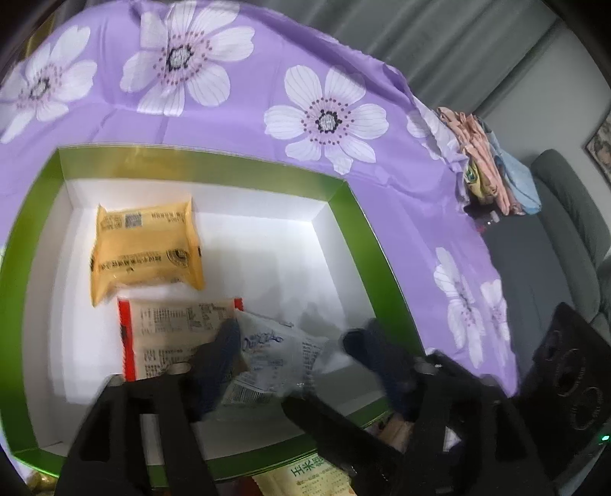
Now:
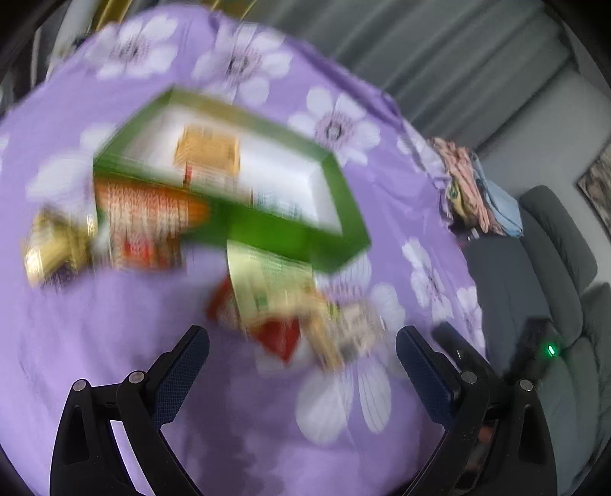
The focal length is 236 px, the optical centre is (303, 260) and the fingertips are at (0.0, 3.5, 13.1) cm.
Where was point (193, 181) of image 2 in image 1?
[137, 328]
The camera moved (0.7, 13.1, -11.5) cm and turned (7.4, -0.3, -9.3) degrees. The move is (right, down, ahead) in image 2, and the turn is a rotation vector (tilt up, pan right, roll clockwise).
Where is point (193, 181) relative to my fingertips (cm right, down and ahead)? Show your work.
In image 1: (137, 328)
Lens distortion: too large to triangulate
Depth by eye ≈ 22.8 cm
Right of the camera ≈ -12.0 cm
Down from the camera ≈ -8.7 cm
From the fingertips = (right, down, depth) − fingertips = (-12.0, -8.7, 22.8) − (0.0, 3.5, 13.1) = (-12.0, -12.2, 9.7) cm
Would closing now pinch that exact spot? no
